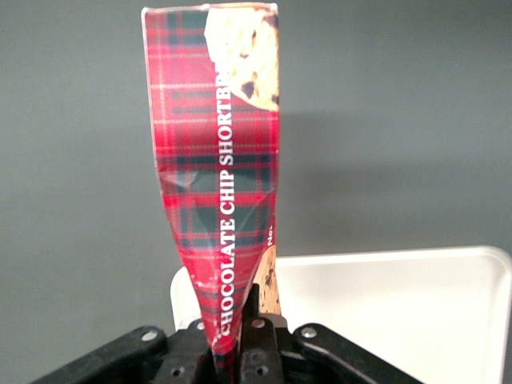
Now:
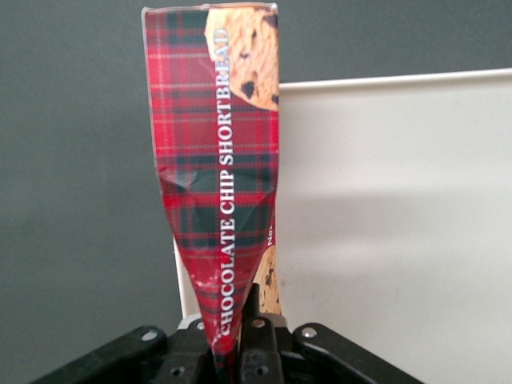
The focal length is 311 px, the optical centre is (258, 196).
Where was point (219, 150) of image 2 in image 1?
moved
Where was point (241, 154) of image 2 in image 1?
moved
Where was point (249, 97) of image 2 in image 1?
moved
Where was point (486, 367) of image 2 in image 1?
out of view
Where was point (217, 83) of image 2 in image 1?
moved
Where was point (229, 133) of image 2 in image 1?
moved
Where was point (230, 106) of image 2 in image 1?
moved
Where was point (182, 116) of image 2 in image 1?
moved
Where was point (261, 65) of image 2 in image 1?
moved
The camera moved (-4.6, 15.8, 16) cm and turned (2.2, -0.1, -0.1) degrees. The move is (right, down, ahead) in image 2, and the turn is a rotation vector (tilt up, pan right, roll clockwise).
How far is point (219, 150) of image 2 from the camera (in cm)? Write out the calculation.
In image 1: it moved, so can't triangulate
Depth by eye ≈ 7.6 cm
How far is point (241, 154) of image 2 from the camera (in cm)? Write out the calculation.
In image 1: it moved, so can't triangulate
Depth by eye ≈ 7.7 cm
